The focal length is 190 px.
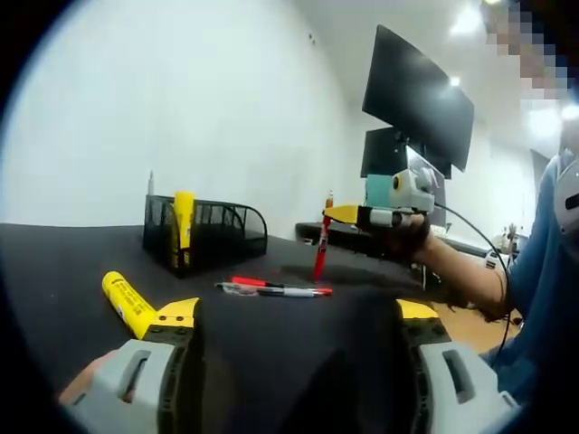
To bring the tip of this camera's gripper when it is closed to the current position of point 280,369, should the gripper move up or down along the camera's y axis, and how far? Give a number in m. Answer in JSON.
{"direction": "down", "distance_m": 0.057}

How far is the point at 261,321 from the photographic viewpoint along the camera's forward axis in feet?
0.534

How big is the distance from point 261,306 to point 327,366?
0.105 meters

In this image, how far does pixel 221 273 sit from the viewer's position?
261 millimetres

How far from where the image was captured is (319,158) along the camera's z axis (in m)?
1.413

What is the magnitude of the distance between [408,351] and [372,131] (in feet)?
4.172

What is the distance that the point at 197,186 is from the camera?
60.0cm

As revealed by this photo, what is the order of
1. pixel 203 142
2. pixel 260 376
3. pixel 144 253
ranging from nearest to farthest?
pixel 260 376 < pixel 144 253 < pixel 203 142

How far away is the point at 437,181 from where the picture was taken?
0.563 m

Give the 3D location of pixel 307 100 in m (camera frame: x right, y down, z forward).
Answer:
(0.092, -0.790, 1.128)

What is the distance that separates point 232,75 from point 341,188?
1589 millimetres

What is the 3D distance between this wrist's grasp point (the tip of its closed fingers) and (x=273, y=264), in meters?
0.234

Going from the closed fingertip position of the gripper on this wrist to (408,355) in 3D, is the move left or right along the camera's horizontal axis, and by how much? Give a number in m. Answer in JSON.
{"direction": "right", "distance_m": 0.053}

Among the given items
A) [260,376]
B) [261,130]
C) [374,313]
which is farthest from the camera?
[261,130]

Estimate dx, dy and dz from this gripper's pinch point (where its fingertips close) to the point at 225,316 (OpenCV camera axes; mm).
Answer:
(-63, 45, 35)

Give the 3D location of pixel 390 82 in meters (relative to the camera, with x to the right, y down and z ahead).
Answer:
(0.294, -0.408, 0.419)

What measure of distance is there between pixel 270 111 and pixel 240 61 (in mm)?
318

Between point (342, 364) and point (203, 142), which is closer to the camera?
point (342, 364)

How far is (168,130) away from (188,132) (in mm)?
78

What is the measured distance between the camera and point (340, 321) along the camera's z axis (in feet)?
0.587

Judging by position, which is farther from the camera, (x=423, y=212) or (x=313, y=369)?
(x=423, y=212)

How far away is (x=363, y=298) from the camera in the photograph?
241 mm

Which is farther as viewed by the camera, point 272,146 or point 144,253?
point 272,146

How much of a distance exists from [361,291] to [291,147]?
0.968 metres

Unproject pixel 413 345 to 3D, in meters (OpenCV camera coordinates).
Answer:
(0.055, 0.059, 0.059)

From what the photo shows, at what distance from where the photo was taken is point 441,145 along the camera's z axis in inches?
20.26

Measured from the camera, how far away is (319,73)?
121.3 cm
